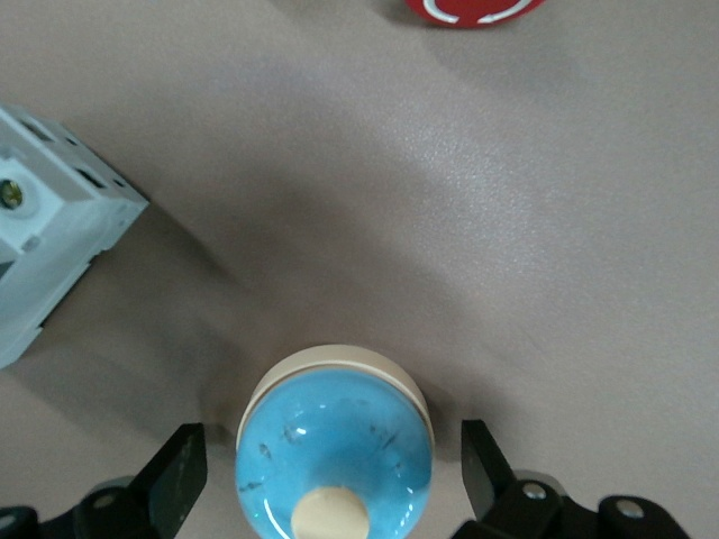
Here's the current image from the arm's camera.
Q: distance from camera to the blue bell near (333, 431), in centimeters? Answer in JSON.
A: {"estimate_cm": 11.3}
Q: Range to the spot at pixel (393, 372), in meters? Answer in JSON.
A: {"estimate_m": 0.138}
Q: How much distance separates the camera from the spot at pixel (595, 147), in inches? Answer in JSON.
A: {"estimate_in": 5.2}
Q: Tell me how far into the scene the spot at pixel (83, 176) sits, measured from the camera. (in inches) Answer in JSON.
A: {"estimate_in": 4.3}
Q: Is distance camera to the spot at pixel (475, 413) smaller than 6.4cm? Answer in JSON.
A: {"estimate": false}
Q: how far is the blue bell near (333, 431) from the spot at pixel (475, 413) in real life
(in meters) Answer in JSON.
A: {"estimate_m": 0.058}
